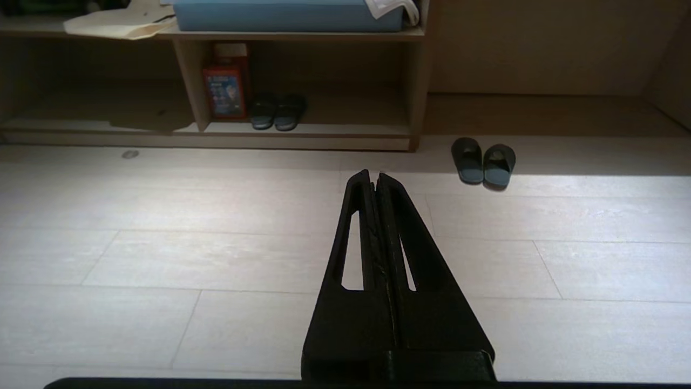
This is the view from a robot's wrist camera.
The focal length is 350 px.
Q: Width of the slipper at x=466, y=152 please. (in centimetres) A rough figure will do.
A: 10 centimetres
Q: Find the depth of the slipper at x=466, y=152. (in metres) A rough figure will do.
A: 1.29 metres
